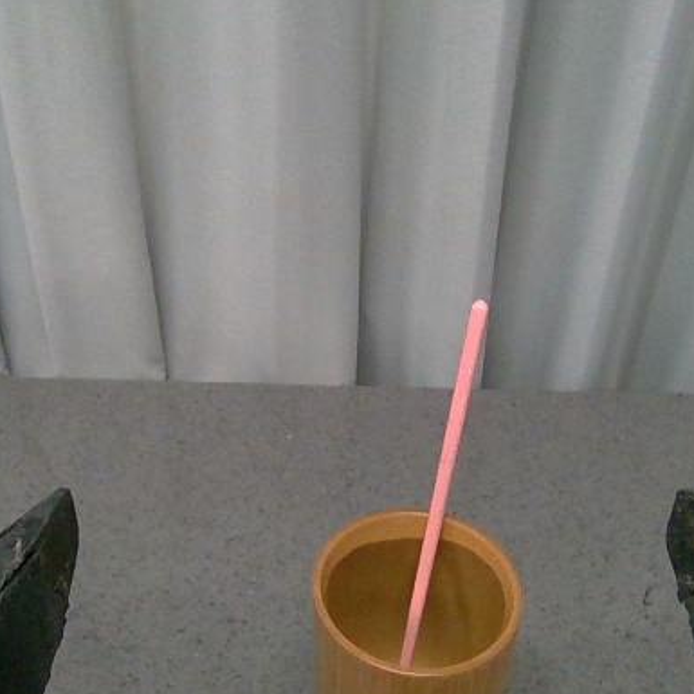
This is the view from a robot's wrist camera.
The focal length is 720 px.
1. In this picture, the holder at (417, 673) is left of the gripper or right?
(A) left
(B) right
B
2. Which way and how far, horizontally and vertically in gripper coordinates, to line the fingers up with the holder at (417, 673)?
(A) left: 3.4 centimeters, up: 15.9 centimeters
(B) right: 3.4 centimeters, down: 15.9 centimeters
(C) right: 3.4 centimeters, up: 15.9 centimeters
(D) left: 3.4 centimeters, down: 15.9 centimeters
B
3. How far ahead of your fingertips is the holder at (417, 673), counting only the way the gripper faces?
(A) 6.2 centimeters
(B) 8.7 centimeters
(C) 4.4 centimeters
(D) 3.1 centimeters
B
